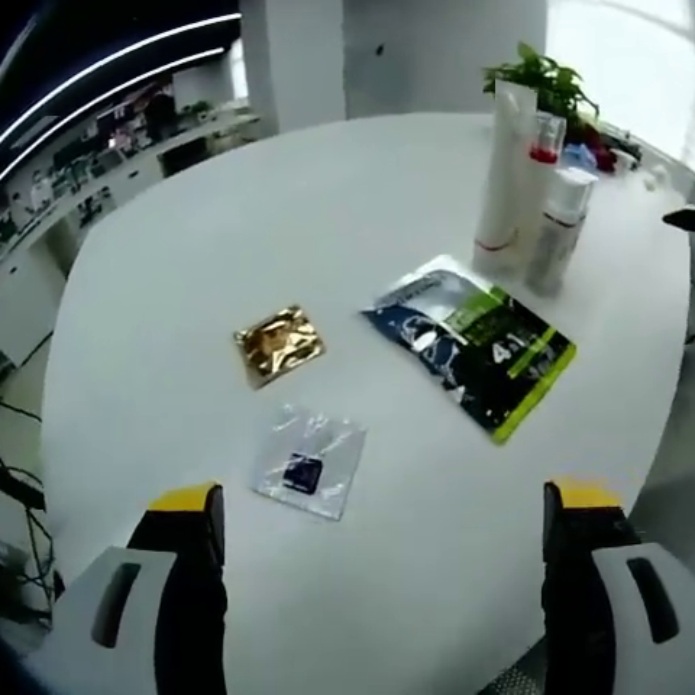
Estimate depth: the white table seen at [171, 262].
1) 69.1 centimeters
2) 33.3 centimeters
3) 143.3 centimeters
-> 2
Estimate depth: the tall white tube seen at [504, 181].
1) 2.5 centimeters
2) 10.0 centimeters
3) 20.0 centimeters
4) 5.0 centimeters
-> 3
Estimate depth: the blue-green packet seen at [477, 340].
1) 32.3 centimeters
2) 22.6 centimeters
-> 2
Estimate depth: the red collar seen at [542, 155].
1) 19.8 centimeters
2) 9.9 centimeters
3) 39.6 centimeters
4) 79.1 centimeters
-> 1
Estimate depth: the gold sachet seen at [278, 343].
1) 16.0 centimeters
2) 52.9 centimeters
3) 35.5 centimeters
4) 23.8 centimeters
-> 4
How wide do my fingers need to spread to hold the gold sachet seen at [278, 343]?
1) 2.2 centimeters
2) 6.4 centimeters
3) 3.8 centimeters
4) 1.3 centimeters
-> 2
